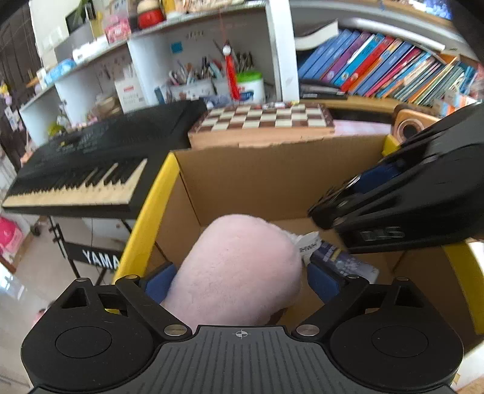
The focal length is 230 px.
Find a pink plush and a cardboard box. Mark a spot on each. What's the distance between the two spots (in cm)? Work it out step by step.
Pink plush: at (241, 272), depth ~ 11.5 cm
Cardboard box: at (273, 182), depth ~ 24.4 cm
Gap across the image ~ 7.1 cm
Depth gap = 24.4 - 11.5 = 12.9 cm
Distance = sqrt(gap across the image**2 + depth gap**2) = sqrt(7.1**2 + 12.9**2) = 14.7 cm
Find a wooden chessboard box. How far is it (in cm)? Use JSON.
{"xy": [241, 125], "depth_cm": 41.4}
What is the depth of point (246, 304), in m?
0.109
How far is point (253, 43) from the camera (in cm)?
59.2
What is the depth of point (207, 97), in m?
0.627
